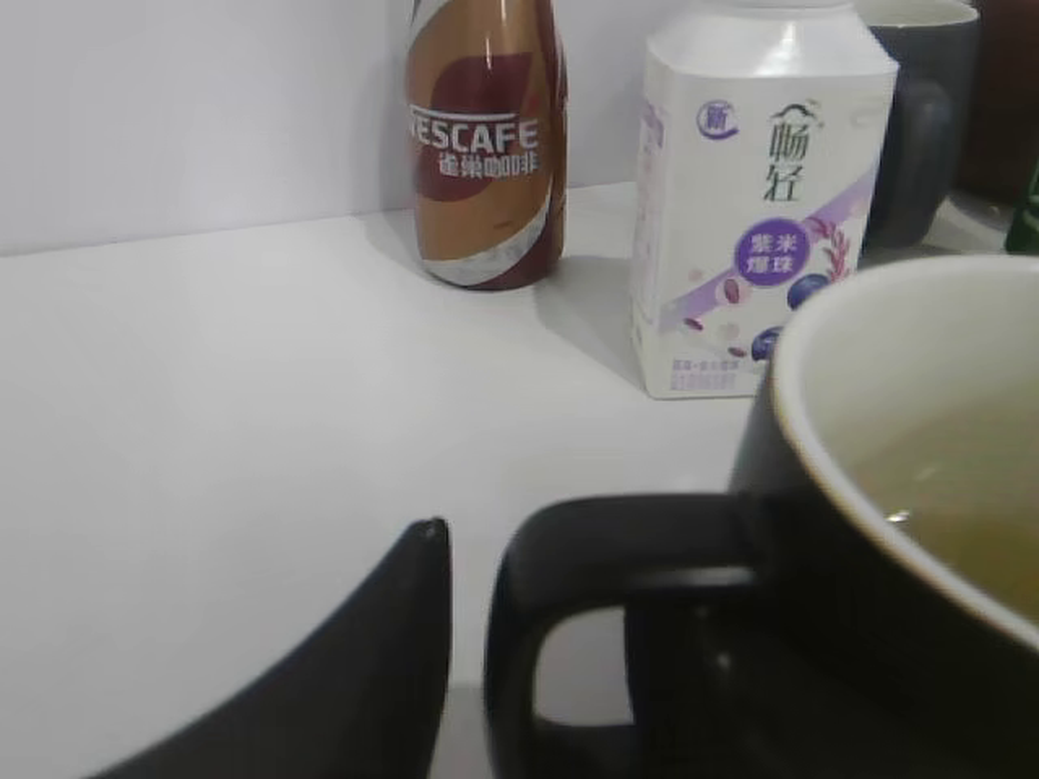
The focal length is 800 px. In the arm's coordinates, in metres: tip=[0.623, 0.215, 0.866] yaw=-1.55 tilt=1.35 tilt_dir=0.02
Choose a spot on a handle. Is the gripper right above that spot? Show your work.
Handle: pixel (601, 601)
Where the gripper would land: (526, 746)
Offset right in the image ≈ 0.008 m
Offset up in the image ≈ -0.022 m (measured parallel to the ground, though from here the point appears above the landing spot)
Image right, in the arm's axes = (cos(yaw), sin(yaw)) = (cos(-1.55), sin(-1.55)) = (0.021, -1.000)
Image up, in the arm's axes = (-sin(yaw), cos(yaw)) = (1.000, 0.021)
Move = offset right × image right + offset up × image up = 0.008 × (0.021, -1.000) + (-0.022) × (1.000, 0.021) = (-0.022, -0.008) m
New position = tip + move = (0.623, 0.215) + (-0.022, -0.008) = (0.601, 0.207) m
Distance to move = √((-0.022)² + (-0.008)²) = 0.023 m
Lined up (within 0.02 m)? 0.023 ≥ 0.02, so no
